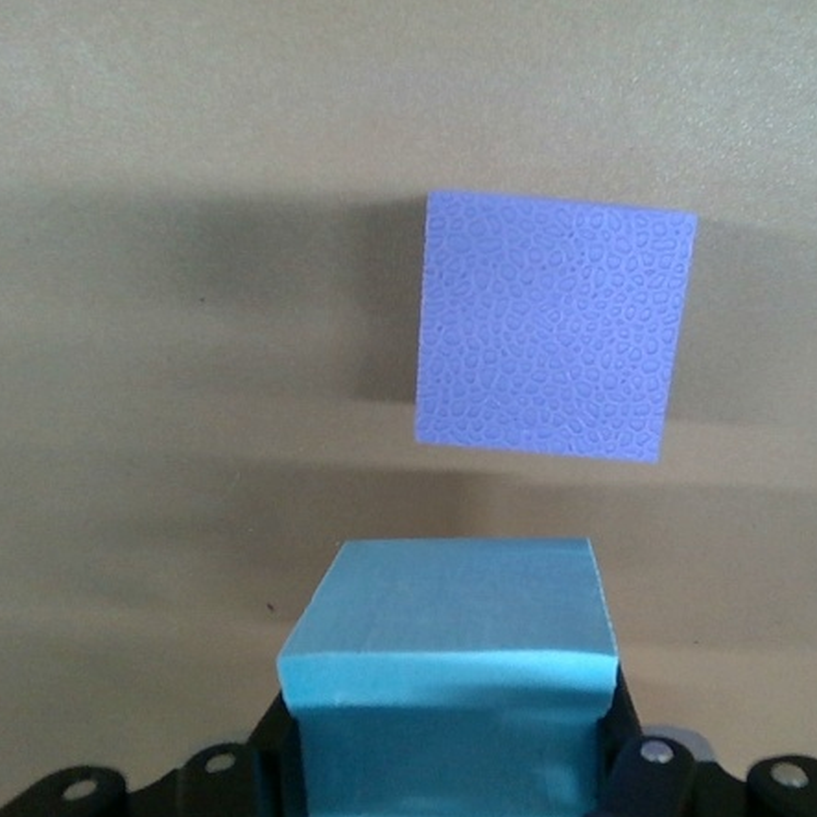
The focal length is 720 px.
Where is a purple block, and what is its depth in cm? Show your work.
Position in the image: (552, 297)
Edge pixels: (423, 315), (677, 338)
Size in pixels = √((677 − 423)² + (338 − 315)²) = 255 px
Real size ≈ 5.9 cm
Depth = focal length × real size ÷ size in pixels = 720 × 5.9 ÷ 255 = 16.7 cm
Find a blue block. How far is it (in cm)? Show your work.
Position in the image: (447, 666)
Edge pixels: (288, 704), (609, 704)
Size in pixels = 609 − 288 = 321 px
Real size ≈ 5.9 cm
Depth = focal length × real size ÷ size in pixels = 720 × 5.9 ÷ 321 = 13.2 cm
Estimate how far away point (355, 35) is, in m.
0.201
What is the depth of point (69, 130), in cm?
21.1
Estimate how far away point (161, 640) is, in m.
0.270
